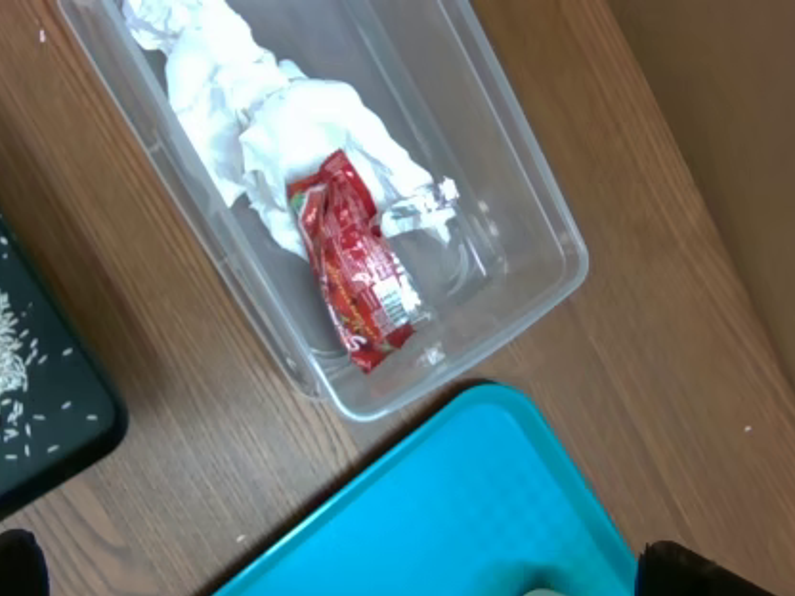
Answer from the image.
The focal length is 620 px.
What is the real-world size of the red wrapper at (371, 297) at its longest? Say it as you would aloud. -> Thirteen centimetres
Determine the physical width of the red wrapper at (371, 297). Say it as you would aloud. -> Five centimetres
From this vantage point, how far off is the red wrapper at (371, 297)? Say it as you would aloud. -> Forty-one centimetres
